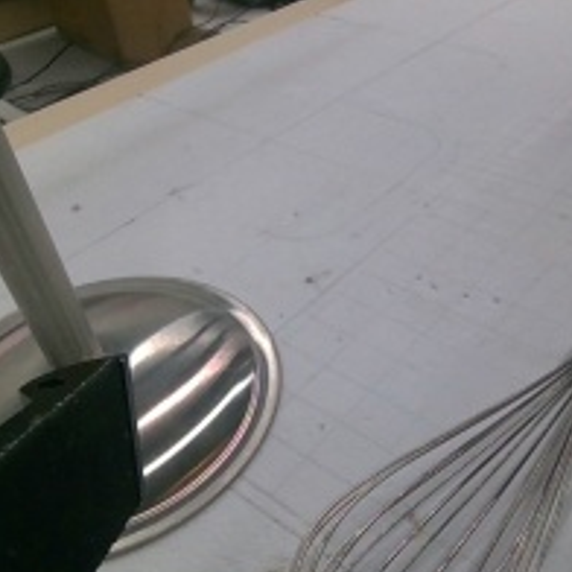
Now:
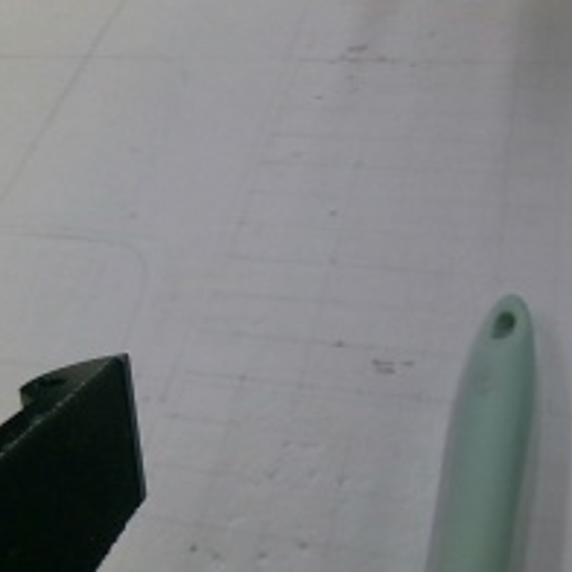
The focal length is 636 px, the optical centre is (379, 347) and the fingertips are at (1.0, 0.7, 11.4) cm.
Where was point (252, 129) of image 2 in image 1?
[541, 102]
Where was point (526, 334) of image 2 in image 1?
out of view
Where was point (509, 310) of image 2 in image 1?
out of view
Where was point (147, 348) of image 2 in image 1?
[424, 180]
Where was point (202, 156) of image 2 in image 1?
[500, 105]
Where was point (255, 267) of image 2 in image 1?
[516, 164]
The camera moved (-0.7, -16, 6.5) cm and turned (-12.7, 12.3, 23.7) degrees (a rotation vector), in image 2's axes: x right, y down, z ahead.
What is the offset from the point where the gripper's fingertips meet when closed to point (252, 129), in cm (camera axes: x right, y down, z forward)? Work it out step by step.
Match in image 1: (541, 102)
Lens distortion: small
Corrected for the turn = (541, 102) rotated by (12.7, -12.3, -23.7) degrees = (261, -92)
Disparity in y = -92 - 129 = -221 px
Pixels from centre = -92 - 347 = -439 px
Depth = (focal length * move down - pixels from centre * move ahead) / disparity = (636 * (-16) - (-439) * 6.5) / (-221) = (-10176 - (-2853.5)) / (-221) = -7322.5 / (-221) = 33.1 cm
Right of the camera = (x - centre x) * depth / focal length = (252 - 379) * 33.1 / 636 = -6.6 cm
Down from the camera = (y - centre y) * depth / focal length = (129 - 347) * 33.1 / 636 = -11.3 cm
Offset = (right, down, depth) - fingertips = (-6.6, -11.3, 33.1) - (1.0, 0.7, 11.4) = (-7.6, -12.0, 21.7) cm
Between the fingers? no
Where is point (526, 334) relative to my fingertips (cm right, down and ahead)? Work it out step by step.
Match in image 1: out of view, so can't triangulate
Depth by eye: about 23.0 cm
Right of the camera = (x - centre x) * depth / focal length = (526 - 379) * 23.0 / 636 = 5.3 cm
Down from the camera = (y - centre y) * depth / focal length = (334 - 347) * 23.0 / 636 = -0.5 cm
Offset = (right, down, depth) - fingertips = (5.3, -0.5, 23.0) - (1.0, 0.7, 11.4) = (4.3, -1.2, 11.6) cm
Between the fingers? no
